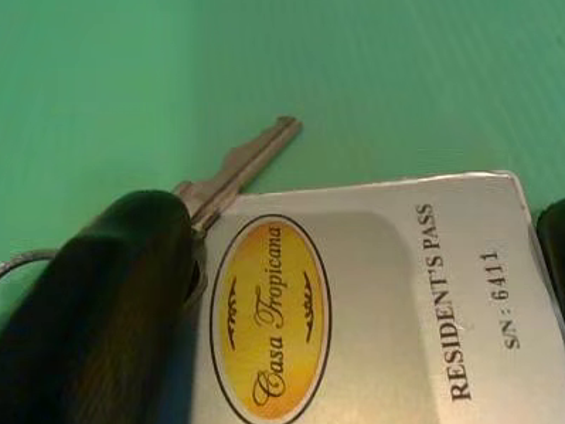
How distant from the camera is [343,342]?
93mm

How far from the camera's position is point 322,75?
136 millimetres

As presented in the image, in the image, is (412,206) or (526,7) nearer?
(412,206)

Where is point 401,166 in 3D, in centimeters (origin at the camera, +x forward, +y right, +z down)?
(12.2, 2.6, -1.0)

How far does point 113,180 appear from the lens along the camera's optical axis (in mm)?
130

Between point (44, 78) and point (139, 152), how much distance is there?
0.04m

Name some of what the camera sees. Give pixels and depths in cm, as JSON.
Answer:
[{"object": "pass", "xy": [363, 325], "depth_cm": 9.4}]

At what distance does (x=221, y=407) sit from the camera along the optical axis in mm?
91

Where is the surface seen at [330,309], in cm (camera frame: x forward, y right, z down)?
(9.6, 0.8, 1.6)

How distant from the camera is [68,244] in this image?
79 mm

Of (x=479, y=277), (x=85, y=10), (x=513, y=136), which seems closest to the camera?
(x=479, y=277)

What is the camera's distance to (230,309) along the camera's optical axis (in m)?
0.10

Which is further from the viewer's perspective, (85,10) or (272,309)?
(85,10)

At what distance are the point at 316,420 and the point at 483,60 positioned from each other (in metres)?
0.09

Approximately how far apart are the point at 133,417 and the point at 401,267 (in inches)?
1.86

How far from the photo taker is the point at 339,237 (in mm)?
103

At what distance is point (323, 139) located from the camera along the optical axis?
128mm
